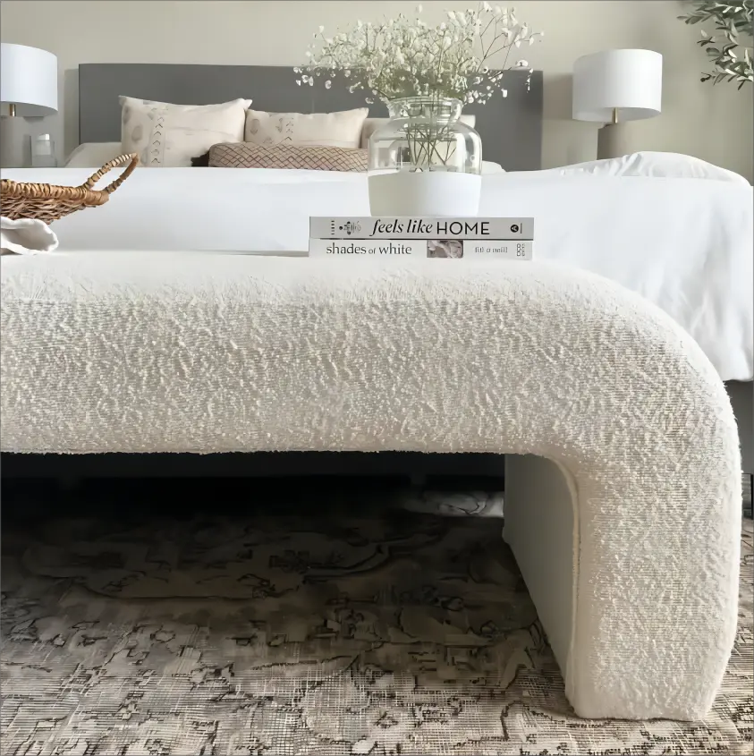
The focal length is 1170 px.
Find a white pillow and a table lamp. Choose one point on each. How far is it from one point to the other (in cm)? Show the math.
White pillow: pixel (178, 129), depth ~ 412.2 cm
Table lamp: pixel (617, 94), depth ~ 434.8 cm
Gap across the image ~ 160.1 cm
Depth gap = 434.8 - 412.2 = 22.6 cm
Total distance = sqrt(gap across the image**2 + depth gap**2) = sqrt(160.1**2 + 22.6**2) = 161.7 cm
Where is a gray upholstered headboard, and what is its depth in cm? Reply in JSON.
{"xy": [283, 95], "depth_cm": 452.9}
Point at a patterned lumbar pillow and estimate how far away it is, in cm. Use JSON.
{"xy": [286, 157], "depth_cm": 381.7}
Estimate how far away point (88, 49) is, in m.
4.564
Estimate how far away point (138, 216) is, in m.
2.638
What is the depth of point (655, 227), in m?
2.595
